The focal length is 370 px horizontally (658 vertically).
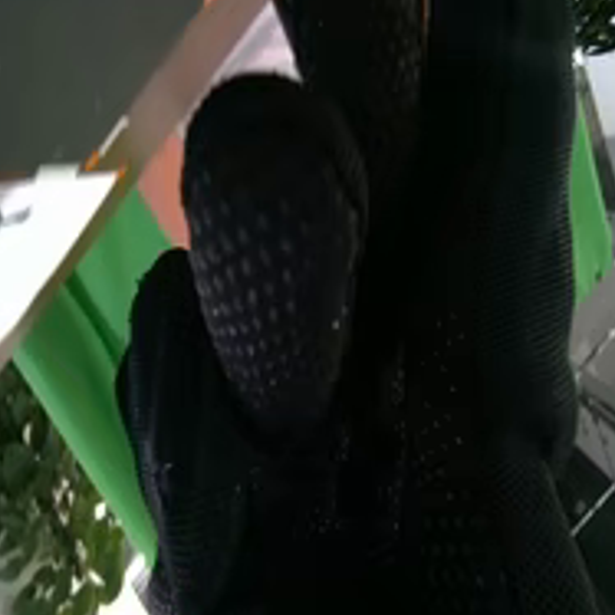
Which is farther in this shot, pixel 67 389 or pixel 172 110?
pixel 67 389

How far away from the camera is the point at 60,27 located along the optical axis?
0.537 feet

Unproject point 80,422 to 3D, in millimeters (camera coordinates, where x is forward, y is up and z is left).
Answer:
(1326, -227, 797)

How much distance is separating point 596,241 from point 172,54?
5.109 ft

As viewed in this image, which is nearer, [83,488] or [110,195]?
[110,195]

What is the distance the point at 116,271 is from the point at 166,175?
74.3 cm

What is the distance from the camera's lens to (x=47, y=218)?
0.27m

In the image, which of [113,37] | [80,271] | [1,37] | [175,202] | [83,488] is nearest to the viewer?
[1,37]

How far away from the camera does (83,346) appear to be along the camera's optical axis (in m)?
1.32

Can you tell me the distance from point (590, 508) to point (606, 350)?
631 millimetres

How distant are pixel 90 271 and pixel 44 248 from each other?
1.07 m

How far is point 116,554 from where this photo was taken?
9.285 feet

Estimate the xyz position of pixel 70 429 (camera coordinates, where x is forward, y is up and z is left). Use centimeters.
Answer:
(132.8, -24.1, 83.2)

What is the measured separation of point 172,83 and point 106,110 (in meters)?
0.07

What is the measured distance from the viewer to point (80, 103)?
0.21 m

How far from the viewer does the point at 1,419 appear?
2.57 metres

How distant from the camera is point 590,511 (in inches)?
97.77

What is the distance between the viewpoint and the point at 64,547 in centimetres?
273.7

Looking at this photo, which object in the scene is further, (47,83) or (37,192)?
(37,192)

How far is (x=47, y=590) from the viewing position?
2.69 meters

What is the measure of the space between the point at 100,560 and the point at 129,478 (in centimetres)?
182.0

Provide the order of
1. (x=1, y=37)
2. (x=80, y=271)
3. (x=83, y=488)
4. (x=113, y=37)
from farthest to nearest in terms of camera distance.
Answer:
(x=83, y=488) → (x=80, y=271) → (x=113, y=37) → (x=1, y=37)

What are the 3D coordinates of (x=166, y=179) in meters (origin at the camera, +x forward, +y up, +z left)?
(0.629, 0.121, 0.237)
